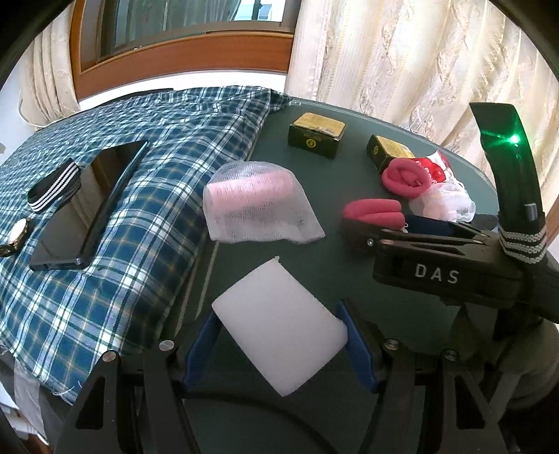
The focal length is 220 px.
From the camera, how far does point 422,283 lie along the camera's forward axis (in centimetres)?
8.3

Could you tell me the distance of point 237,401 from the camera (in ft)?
0.331

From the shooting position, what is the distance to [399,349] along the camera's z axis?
0.067 meters

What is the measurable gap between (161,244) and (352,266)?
0.141 metres

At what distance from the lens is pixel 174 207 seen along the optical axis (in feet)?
0.452

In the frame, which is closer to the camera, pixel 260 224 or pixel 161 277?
pixel 161 277

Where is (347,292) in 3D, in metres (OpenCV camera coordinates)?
(0.049, 0.035, 0.151)

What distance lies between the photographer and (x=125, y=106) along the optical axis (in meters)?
0.334

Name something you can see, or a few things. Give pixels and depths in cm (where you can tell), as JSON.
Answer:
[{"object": "striped band", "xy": [52, 190]}, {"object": "white block", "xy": [279, 324], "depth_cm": 9.3}, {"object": "watch", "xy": [17, 237]}, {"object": "green table", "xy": [361, 137], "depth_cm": 34.2}, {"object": "phone", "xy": [91, 206]}, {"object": "plaid cloth", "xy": [104, 297], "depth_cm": 8.2}]

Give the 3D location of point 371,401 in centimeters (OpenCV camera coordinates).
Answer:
(5.9, 10.2, 10.4)

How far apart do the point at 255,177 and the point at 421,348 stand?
19.0cm

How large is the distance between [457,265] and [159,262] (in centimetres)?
15.7

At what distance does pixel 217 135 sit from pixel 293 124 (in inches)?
3.83

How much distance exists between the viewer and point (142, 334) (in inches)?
3.69

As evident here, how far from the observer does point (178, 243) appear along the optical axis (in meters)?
0.133

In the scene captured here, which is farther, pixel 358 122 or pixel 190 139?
pixel 358 122

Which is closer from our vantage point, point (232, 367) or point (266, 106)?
point (232, 367)

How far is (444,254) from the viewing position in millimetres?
75
